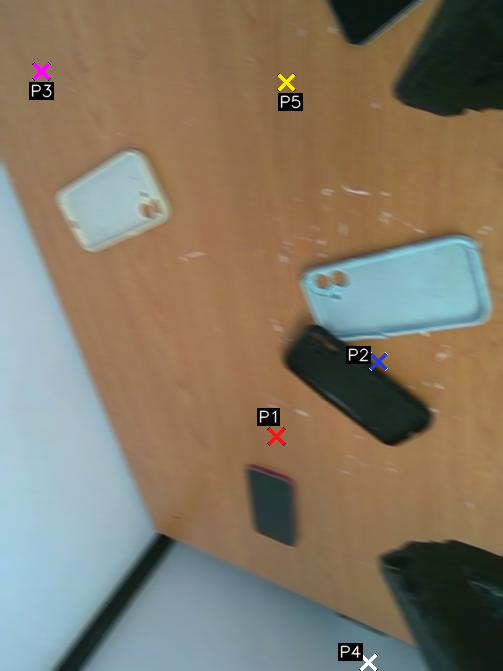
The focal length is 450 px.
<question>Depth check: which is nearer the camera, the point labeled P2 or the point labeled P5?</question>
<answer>point labeled P5</answer>
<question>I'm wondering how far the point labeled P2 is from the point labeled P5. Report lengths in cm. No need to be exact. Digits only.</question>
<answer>26</answer>
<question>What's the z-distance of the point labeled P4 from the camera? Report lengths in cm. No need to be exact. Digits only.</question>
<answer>72</answer>
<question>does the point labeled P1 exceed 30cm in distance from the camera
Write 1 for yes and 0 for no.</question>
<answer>1</answer>
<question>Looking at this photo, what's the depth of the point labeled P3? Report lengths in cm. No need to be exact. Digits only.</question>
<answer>45</answer>
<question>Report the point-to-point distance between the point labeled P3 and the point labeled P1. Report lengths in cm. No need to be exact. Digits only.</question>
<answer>49</answer>
